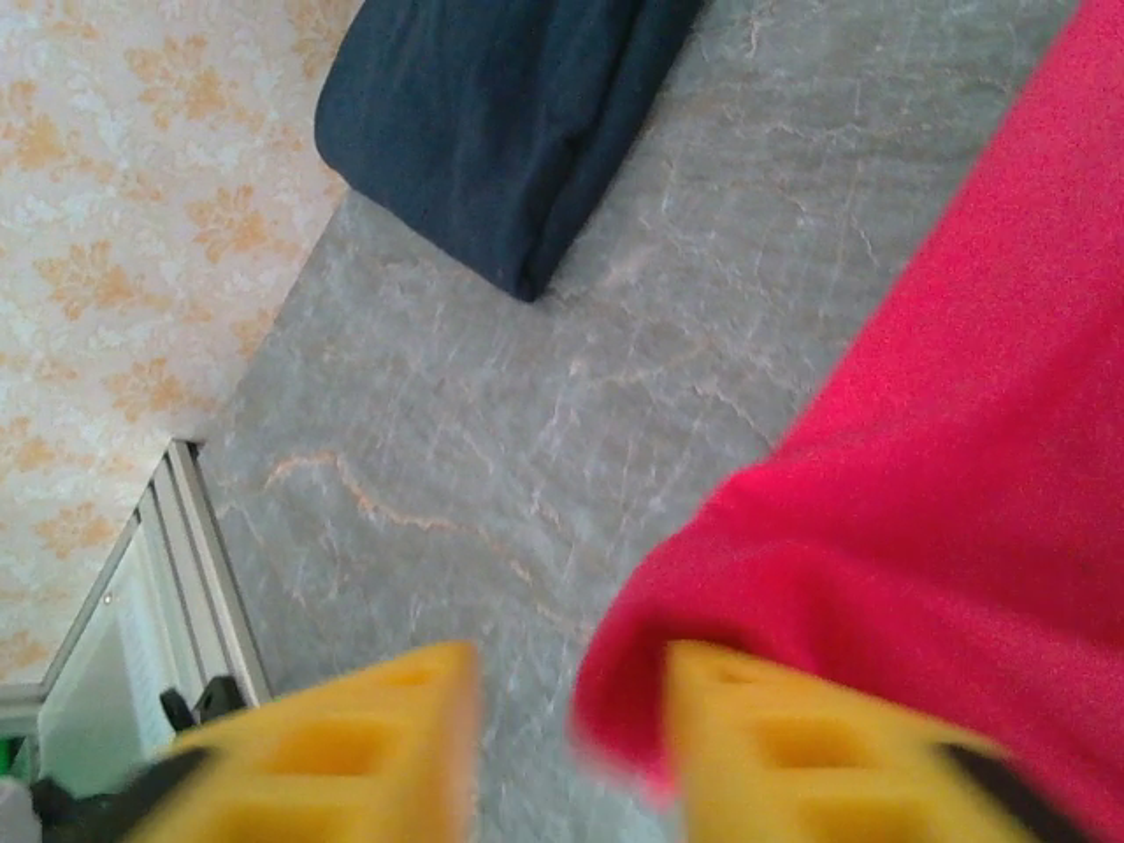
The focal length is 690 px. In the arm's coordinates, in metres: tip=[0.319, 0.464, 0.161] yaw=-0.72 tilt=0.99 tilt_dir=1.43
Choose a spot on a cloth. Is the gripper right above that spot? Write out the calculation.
Cloth: at (919, 554)
Where the gripper would land: (876, 657)
Error right in the picture ≈ 0.024 m
Error up in the picture ≈ 0.024 m
Picture right, in the arm's axes = (cos(yaw), sin(yaw)) = (cos(-0.72), sin(-0.72)) = (0.752, -0.659)
Picture up, in the arm's axes = (-sin(yaw), cos(yaw)) = (0.659, 0.752)
Move = error right × picture right + error up × picture up = 0.024 × (0.752, -0.659) + 0.024 × (0.659, 0.752) = (0.034, 0.002) m
New position = tip + move = (0.319, 0.464) + (0.034, 0.002) = (0.353, 0.466) m
Length of the move = √(0.034² + 0.002²) = 0.034 m
Lined up (within 0.02 m)? 0.034 ≥ 0.02, so no
